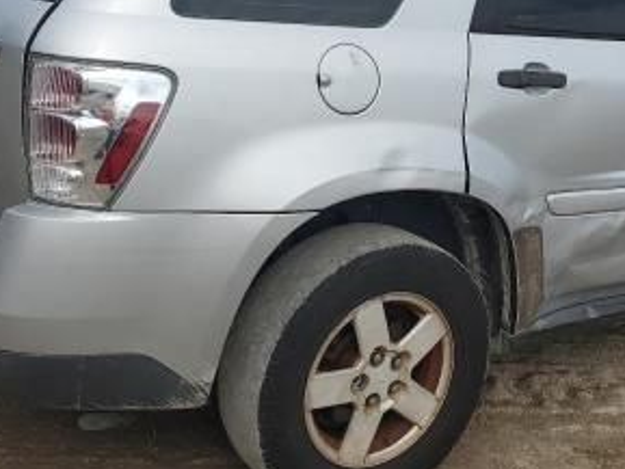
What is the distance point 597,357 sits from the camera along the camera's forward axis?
391 centimetres

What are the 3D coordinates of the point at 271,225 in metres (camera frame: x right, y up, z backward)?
(-0.09, 0.02, -2.57)

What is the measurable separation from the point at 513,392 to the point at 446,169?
45.0 inches

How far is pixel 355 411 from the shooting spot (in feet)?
9.28

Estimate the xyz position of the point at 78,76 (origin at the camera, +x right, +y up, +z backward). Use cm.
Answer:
(-48, 33, -241)

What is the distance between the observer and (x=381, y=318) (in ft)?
9.03

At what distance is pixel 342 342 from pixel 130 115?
778mm

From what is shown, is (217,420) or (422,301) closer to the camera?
(422,301)

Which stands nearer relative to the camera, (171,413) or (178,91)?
(178,91)

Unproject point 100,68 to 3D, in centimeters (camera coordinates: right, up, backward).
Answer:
(-44, 35, -240)

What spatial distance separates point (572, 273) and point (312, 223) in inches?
33.9

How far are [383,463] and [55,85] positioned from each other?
4.06 ft

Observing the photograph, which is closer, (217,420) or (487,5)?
(487,5)

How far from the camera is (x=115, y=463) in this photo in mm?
3175

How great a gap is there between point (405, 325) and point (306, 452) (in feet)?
1.29

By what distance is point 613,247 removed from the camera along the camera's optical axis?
3234 mm

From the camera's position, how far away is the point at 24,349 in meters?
2.54

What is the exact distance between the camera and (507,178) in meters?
2.89

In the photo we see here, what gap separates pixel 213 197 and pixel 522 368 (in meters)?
1.68

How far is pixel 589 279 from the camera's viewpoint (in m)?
3.25

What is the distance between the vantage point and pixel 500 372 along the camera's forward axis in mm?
3772
